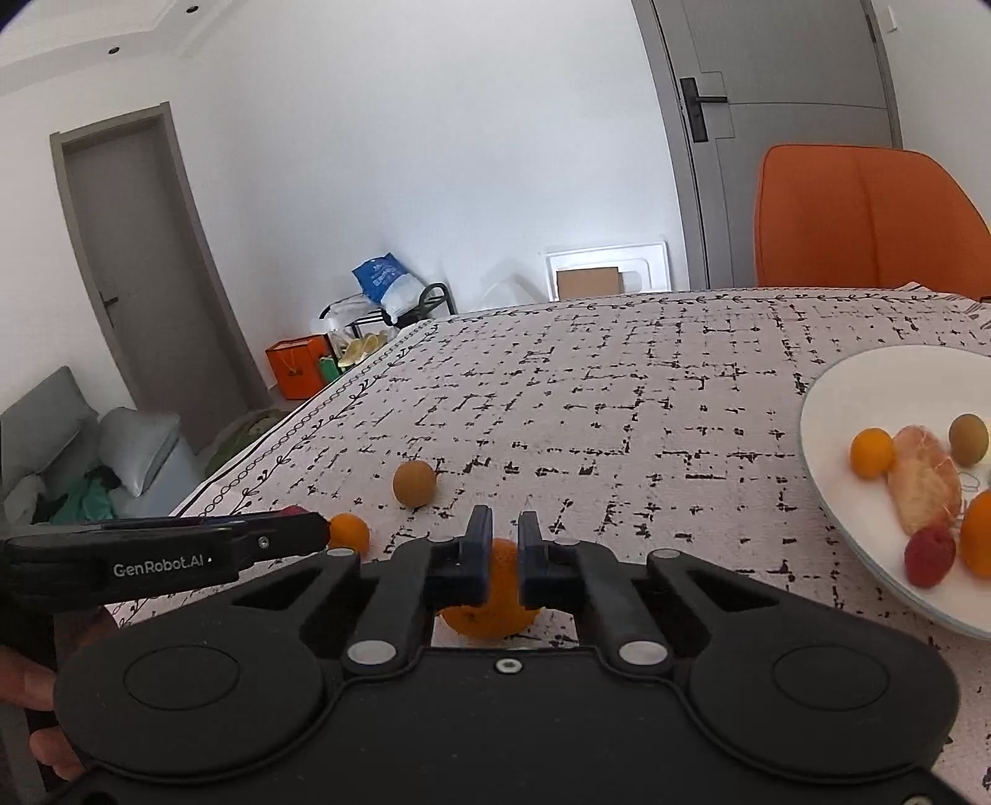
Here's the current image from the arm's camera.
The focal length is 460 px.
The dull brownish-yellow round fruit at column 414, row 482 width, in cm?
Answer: 2.5
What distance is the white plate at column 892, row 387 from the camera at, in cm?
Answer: 19.5
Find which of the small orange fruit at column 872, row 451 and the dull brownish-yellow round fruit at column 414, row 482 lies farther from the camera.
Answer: dull brownish-yellow round fruit
